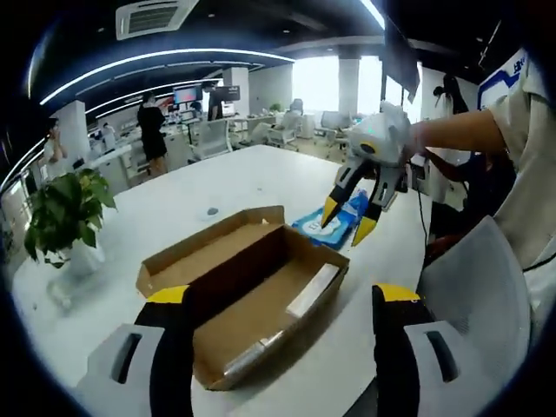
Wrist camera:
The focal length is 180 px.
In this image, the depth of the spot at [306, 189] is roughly 69.3 cm.
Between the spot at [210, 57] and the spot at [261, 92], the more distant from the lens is the spot at [261, 92].
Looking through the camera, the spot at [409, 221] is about 51.5 cm away.
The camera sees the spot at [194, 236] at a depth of 39.2 cm.
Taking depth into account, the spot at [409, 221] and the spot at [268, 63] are 672.0 cm apart.
